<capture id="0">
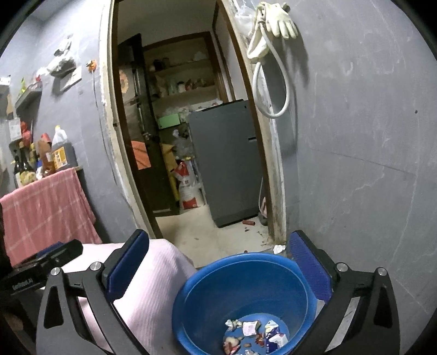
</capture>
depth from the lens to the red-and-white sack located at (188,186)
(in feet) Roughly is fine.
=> 5 feet
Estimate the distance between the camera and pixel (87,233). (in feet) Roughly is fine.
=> 2 feet
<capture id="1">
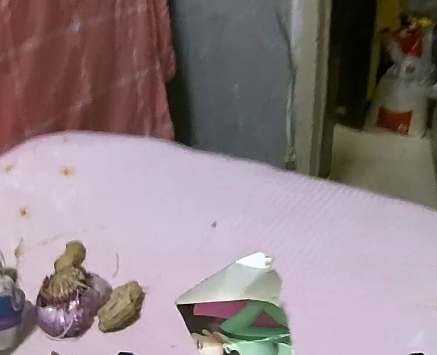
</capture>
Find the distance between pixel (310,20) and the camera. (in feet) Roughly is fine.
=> 2 feet
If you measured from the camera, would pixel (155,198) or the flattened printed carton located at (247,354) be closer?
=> the flattened printed carton located at (247,354)
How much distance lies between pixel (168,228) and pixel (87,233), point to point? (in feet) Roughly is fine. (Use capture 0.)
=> 3 feet
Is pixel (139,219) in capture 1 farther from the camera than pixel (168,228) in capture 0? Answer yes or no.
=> no
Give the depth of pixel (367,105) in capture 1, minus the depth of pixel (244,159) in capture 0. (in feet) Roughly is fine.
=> 1 foot
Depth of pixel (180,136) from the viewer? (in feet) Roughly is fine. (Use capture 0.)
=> 5 feet
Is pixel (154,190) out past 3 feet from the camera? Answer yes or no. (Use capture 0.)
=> yes
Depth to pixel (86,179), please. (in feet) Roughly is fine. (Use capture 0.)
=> 2 feet
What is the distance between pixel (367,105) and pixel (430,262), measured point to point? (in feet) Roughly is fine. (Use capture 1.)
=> 5 feet
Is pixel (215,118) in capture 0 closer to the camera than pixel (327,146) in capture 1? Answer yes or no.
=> no
